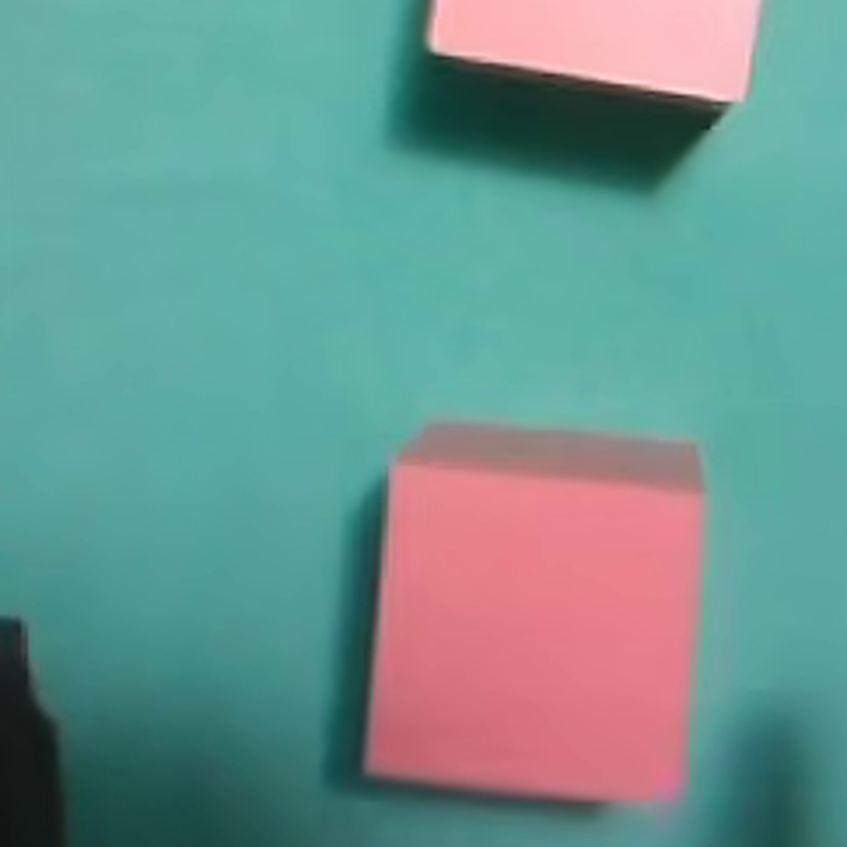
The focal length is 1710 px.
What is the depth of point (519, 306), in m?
0.187
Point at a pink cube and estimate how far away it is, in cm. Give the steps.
Location: (547, 551)
Opposite edges: (382, 599), (696, 628)
Apparent size = √((696 - 382)² + (628 - 599)²) = 315 px
Actual size ≈ 2.9 cm
Depth = focal length × actual size / apparent size = 1710 × 2.9 / 315 = 15.7 cm
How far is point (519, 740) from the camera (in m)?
0.160
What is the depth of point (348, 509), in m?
0.190
